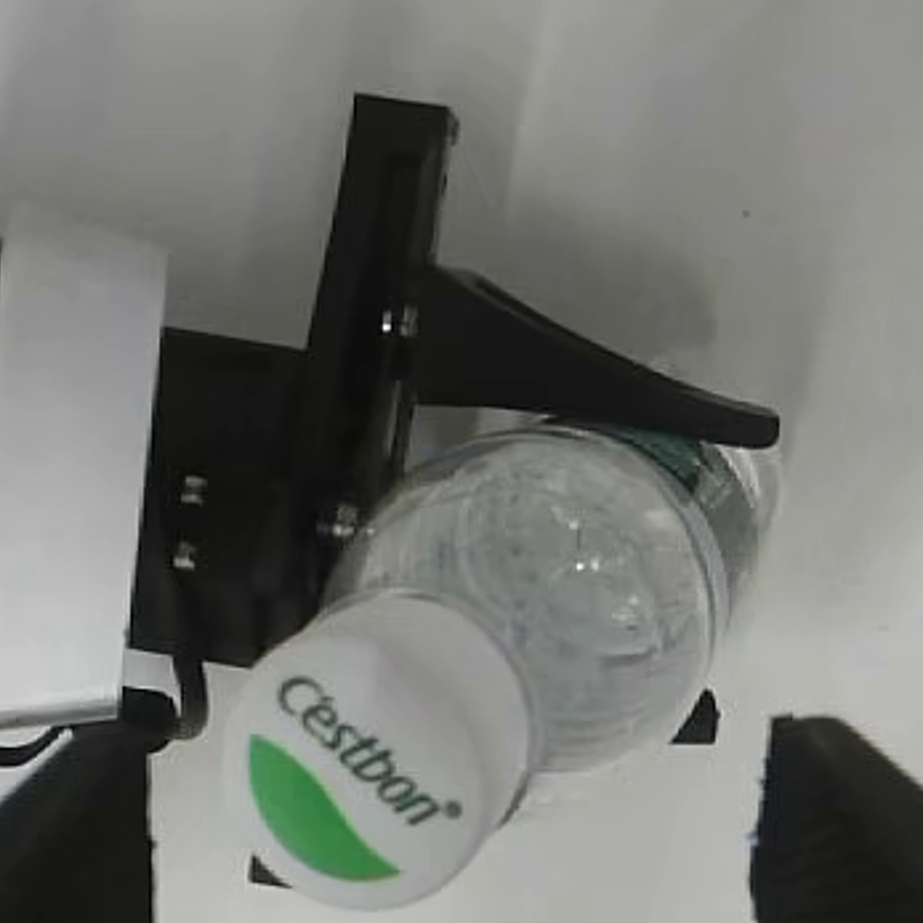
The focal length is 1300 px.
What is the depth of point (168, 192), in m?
0.358
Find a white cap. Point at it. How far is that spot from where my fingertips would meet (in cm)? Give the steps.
Where the fingertips would meet: pixel (456, 818), depth ≈ 12.1 cm
White cap: pixel (376, 732), depth ≈ 14.7 cm
Forward = object depth − fingertip depth = 14.7 − 12.1 = 2.6 cm
Right of the fingertips ≈ -0.9 cm
Down from the fingertips ≈ -0.4 cm
Straight-line distance = √(forward² + right² + down²) = √(2.6² + (-0.9)² + (-0.4)²) = 2.8 cm
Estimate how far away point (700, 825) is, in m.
0.333
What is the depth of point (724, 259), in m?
0.316
